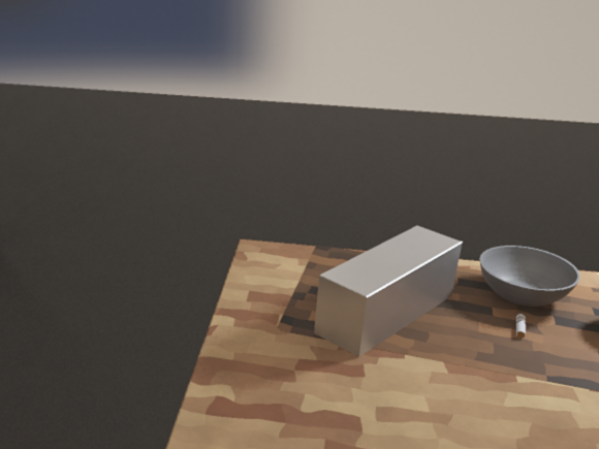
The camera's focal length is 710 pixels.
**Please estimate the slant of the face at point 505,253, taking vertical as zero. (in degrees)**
19

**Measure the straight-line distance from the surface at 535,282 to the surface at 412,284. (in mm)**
242

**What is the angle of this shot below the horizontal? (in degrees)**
24

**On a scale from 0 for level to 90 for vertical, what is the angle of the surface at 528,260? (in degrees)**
63

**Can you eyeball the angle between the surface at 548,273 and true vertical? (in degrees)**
35

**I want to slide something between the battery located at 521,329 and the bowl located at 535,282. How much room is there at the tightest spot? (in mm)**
20

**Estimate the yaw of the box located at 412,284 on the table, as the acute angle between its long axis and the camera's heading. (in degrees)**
39

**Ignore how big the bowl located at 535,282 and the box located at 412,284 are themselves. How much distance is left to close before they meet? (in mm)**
36

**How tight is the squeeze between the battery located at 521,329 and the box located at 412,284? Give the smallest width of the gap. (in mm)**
89

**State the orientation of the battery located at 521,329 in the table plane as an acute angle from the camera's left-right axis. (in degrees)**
75

